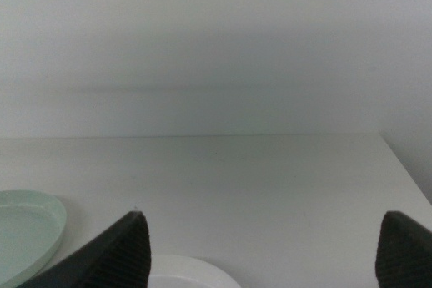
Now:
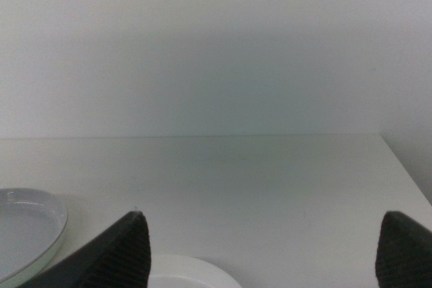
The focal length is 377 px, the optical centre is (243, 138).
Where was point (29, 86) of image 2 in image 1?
[28, 87]
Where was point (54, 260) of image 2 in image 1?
[54, 262]
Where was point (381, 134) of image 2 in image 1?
[381, 134]
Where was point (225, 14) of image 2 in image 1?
[224, 14]
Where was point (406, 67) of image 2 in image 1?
[406, 66]
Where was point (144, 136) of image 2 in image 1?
[144, 137]
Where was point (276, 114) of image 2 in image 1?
[276, 114]
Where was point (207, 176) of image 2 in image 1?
[206, 176]
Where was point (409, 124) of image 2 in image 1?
[408, 124]
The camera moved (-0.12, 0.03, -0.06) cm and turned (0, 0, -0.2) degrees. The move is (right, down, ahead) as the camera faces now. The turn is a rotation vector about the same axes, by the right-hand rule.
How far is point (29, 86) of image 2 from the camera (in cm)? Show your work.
Match in image 1: (28, 87)
Lens distortion: small
Corrected for the turn = (28, 87) rotated by (0, 0, 0.2) degrees = (28, 86)
Disparity in x = 28 − 29 = -1 px, too small to triangulate
Estimated depth ≈ 64.1 cm
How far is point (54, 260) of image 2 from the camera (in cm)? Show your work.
Match in image 1: (54, 262)
Lens distortion: small
Corrected for the turn = (54, 262) rotated by (0, 0, 0.2) degrees = (54, 261)
Disparity in y = 261 − 260 = 1 px, too small to triangulate
Estimated depth ≈ 38.8 cm
